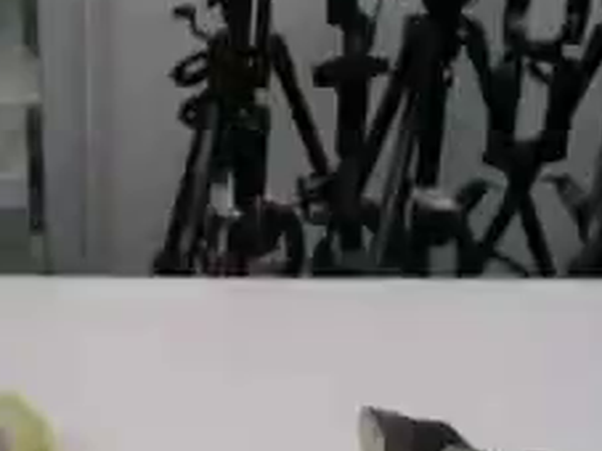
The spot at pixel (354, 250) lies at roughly 123.9 cm from the camera.
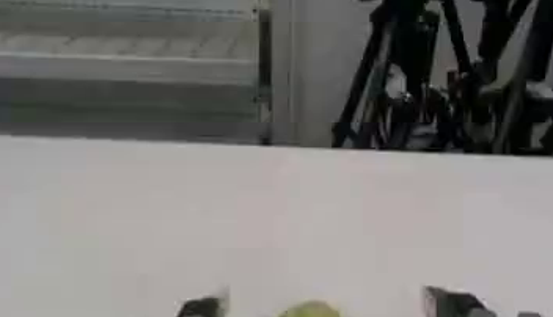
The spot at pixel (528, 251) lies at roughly 28.1 cm from the camera.
